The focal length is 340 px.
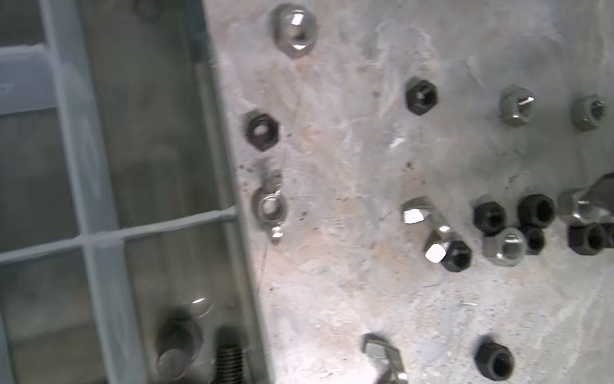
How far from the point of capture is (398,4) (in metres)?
0.253

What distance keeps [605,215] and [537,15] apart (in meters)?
0.151

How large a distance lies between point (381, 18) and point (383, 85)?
0.043 m

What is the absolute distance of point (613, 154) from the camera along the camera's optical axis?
29.5 cm

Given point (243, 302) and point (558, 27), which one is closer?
point (243, 302)

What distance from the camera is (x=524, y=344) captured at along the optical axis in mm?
252

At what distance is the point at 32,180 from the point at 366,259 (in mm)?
197

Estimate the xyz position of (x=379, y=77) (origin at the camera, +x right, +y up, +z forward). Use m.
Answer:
(0.047, 0.070, 0.243)

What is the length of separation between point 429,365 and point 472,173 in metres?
0.127

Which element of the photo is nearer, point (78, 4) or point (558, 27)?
point (78, 4)

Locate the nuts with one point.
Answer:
(493,229)

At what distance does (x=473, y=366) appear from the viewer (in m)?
0.239

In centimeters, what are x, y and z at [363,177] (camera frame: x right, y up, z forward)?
(3.6, 0.8, 23.1)

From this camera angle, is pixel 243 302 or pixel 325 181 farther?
pixel 325 181

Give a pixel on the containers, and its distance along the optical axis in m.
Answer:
(5, 159), 0.170 m

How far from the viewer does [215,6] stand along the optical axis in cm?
21.5

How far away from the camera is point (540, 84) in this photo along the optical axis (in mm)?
281

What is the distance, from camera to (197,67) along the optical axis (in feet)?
0.677

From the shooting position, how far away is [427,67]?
0.254 meters
